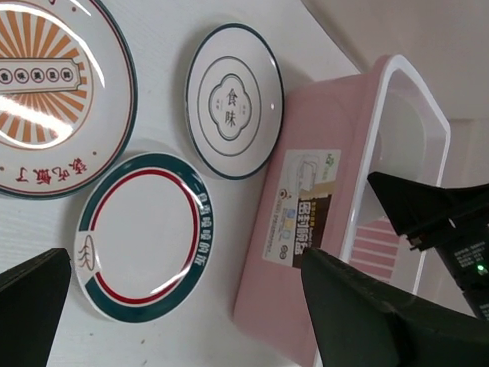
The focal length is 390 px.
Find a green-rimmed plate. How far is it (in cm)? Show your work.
Location: (143, 236)
Edges: (144, 154), (144, 322)
Apparent span = 322 - 154 = 168 px
Real span ≈ 17.4 cm
Depth = focal length × real span / apparent span = 390 × 17.4 / 168 = 40.4 cm
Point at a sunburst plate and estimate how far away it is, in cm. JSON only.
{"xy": [20, 78], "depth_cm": 30.1}
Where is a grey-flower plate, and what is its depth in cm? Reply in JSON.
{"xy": [233, 100], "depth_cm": 47.4}
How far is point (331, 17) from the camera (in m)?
0.595
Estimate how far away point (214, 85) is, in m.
0.448
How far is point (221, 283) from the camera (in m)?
0.515
